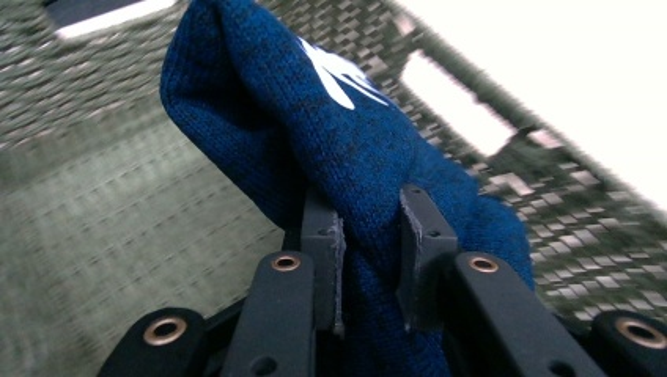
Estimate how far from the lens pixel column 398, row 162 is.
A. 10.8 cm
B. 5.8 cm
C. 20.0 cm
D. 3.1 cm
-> A
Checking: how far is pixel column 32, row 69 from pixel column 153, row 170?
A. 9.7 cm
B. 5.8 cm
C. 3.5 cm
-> A
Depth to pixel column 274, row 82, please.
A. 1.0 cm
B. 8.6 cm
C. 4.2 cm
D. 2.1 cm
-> B
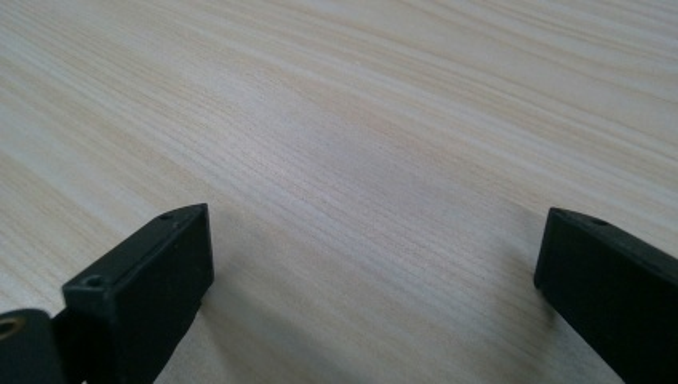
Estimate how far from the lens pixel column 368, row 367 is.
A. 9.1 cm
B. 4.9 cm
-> A
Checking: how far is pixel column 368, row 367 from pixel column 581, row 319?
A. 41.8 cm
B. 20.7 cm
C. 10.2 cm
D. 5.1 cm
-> D
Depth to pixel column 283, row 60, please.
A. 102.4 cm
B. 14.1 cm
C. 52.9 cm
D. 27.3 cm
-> B
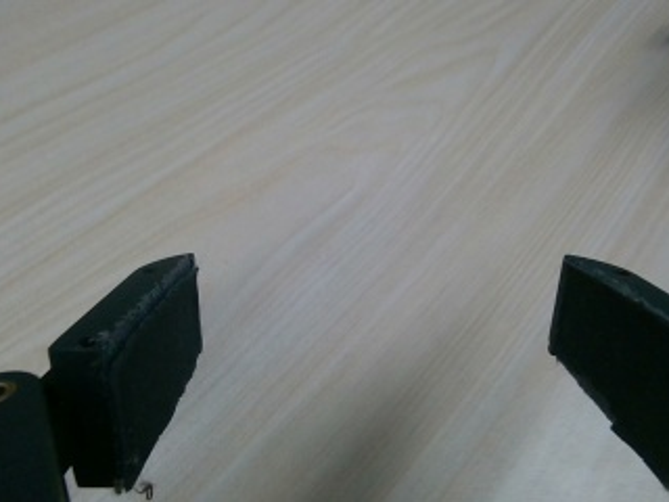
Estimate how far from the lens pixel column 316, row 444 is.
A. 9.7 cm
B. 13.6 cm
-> B
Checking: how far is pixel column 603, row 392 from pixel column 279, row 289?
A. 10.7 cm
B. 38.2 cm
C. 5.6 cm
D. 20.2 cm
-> A
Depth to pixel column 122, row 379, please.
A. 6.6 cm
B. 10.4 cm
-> A
